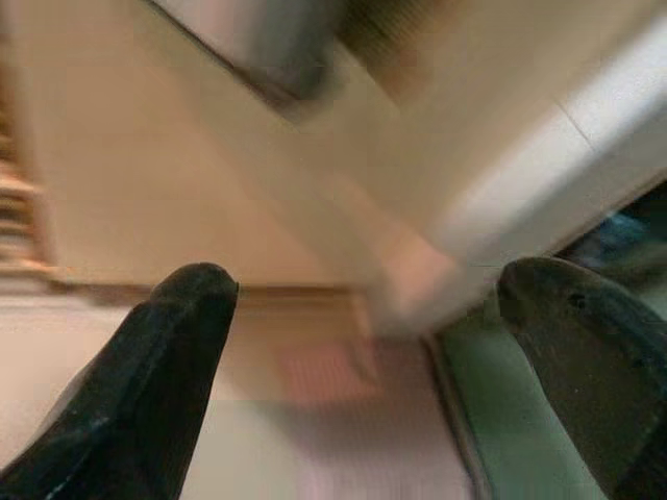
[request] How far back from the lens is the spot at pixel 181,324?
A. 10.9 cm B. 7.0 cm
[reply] B. 7.0 cm
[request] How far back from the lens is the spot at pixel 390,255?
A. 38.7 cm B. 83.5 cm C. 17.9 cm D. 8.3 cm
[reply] B. 83.5 cm
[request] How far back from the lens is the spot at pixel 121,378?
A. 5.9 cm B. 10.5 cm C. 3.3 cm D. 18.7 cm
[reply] A. 5.9 cm
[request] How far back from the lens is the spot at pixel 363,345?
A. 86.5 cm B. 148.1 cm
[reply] A. 86.5 cm
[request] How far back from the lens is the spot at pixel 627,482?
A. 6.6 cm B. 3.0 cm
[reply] A. 6.6 cm
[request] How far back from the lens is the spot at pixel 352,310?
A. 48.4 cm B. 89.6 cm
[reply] B. 89.6 cm
